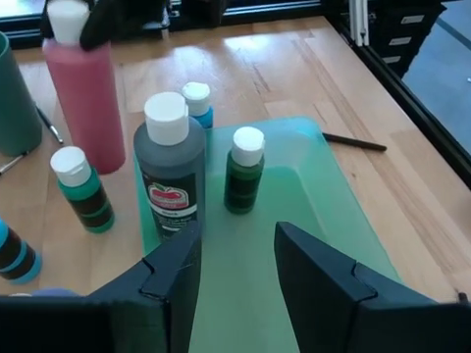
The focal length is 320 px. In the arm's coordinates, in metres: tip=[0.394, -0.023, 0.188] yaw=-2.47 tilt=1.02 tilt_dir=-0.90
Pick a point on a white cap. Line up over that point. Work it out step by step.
White cap: at (164, 107)
Spot straight below the gripper: (219, 350)
Gap right in the image ≈ -0.037 m
Gap up in the image ≈ 0.101 m
Image right, in the arm's axes = (cos(yaw), sin(yaw)) = (cos(-2.47), sin(-2.47)) = (-0.783, -0.622)
Image up, in the arm's axes = (-sin(yaw), cos(yaw)) = (0.622, -0.783)
Move = gap right · image right + gap up · image up = -0.037 · (-0.783, -0.622) + 0.101 · (0.622, -0.783) = (0.092, -0.056) m
Goal = tip + move = (0.394, -0.023) + (0.092, -0.056) = (0.486, -0.079) m
Length of the move = √(0.092² + (-0.056)²) = 0.108 m
Already lined up (within 0.02 m)? 0.108 ≥ 0.02, so no
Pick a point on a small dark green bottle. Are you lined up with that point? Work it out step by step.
Small dark green bottle: at (245, 157)
Spot straight below the gripper: (219, 350)
Gap right in the image ≈ 0.021 m
Gap up in the image ≈ 0.128 m
Image right, in the arm's axes = (cos(yaw), sin(yaw)) = (cos(-2.47), sin(-2.47)) = (-0.783, -0.622)
Image up, in the arm's axes = (-sin(yaw), cos(yaw)) = (0.622, -0.783)
Move = gap right · image right + gap up · image up = 0.021 · (-0.783, -0.622) + 0.128 · (0.622, -0.783) = (0.063, -0.113) m
Goal = tip + move = (0.394, -0.023) + (0.063, -0.113) = (0.457, -0.136) m
Length of the move = √(0.063² + (-0.113)²) = 0.129 m
Lined up (within 0.02 m)? 0.129 ≥ 0.02, so no
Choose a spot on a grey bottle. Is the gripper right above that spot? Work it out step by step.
Grey bottle: at (169, 138)
Spot straight below the gripper: (219, 350)
Gap right in the image ≈ -0.035 m
Gap up in the image ≈ 0.091 m
Image right, in the arm's axes = (cos(yaw), sin(yaw)) = (cos(-2.47), sin(-2.47)) = (-0.783, -0.622)
Image up, in the arm's axes = (-sin(yaw), cos(yaw)) = (0.622, -0.783)
Move = gap right · image right + gap up · image up = -0.035 · (-0.783, -0.622) + 0.091 · (0.622, -0.783) = (0.084, -0.049) m
Goal = tip + move = (0.394, -0.023) + (0.084, -0.049) = (0.478, -0.072) m
Length of the move = √(0.084² + (-0.049)²) = 0.097 m
Lined up (within 0.02 m)? 0.097 ≥ 0.02, so no
